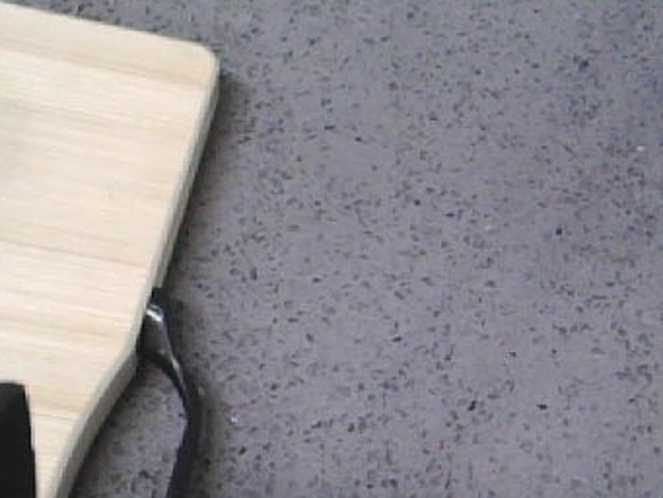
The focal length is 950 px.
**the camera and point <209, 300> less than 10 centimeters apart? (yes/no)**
No.

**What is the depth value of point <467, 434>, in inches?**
~10.1 inches.

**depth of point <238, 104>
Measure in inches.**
~11.9 inches.

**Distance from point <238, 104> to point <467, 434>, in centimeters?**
~12.4 centimeters.

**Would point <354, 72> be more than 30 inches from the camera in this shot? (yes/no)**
No.

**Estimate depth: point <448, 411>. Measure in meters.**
~0.258 meters.

